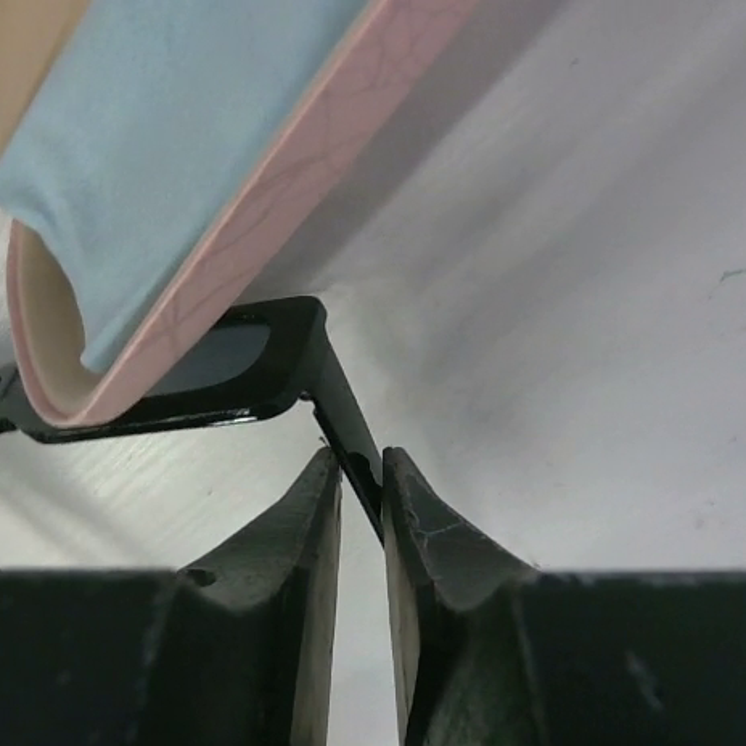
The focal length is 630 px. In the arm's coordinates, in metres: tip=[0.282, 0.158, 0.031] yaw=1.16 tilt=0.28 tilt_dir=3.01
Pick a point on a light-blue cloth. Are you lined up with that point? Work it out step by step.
Light-blue cloth: at (168, 95)
Where the gripper would land: (362, 458)
Offset right in the image ≈ -0.033 m
Offset up in the image ≈ 0.080 m
Image right, in the arm's axes = (cos(yaw), sin(yaw)) = (cos(1.16), sin(1.16)) = (0.399, 0.917)
Image up, in the arm's axes = (-sin(yaw), cos(yaw)) = (-0.917, 0.399)
Move = offset right × image right + offset up × image up = -0.033 × (0.399, 0.917) + 0.080 × (-0.917, 0.399) = (-0.087, 0.002) m
Target = tip + move = (0.282, 0.158) + (-0.087, 0.002) = (0.195, 0.160) m
Length of the move = √((-0.087)² + 0.002²) = 0.087 m
Lined up (within 0.02 m)? 0.087 ≥ 0.02, so no
